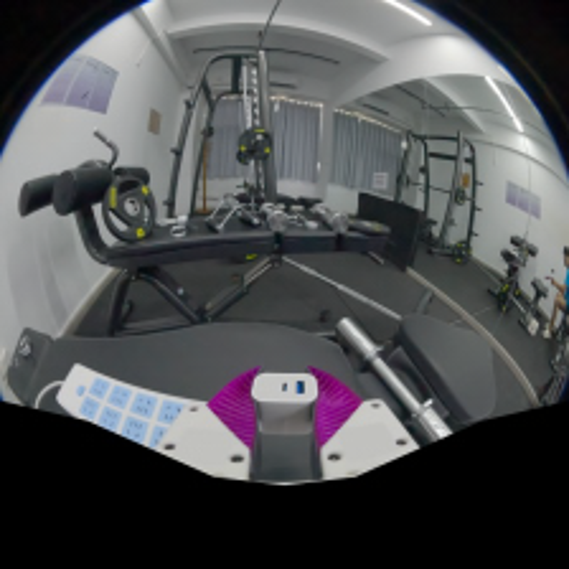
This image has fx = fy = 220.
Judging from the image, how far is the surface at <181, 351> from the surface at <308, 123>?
around 15.6 feet
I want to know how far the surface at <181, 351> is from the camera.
around 1.1 feet
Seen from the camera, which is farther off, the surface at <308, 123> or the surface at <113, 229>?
the surface at <308, 123>
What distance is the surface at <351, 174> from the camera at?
around 14.1 feet
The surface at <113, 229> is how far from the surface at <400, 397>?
around 3.0 feet
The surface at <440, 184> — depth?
around 11.4 feet
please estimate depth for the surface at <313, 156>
around 13.1 feet
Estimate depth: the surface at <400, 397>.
around 1.1 feet
